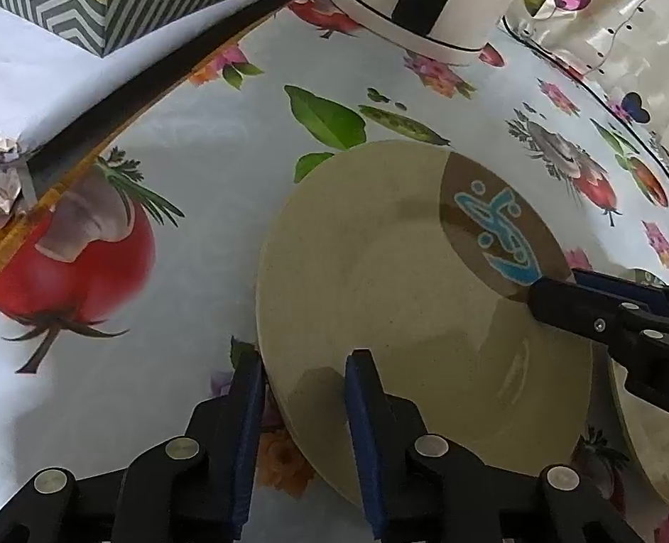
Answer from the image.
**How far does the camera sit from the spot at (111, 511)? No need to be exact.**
61 millimetres.

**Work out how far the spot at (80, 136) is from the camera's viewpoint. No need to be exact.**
186 millimetres.

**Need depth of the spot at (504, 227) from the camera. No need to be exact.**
181 millimetres.

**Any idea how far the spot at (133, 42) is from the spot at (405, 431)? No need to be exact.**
230 millimetres.

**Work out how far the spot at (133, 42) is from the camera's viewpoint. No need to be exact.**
197 millimetres.

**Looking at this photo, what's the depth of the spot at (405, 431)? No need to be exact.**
86 millimetres.

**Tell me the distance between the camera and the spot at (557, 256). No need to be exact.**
180 millimetres.

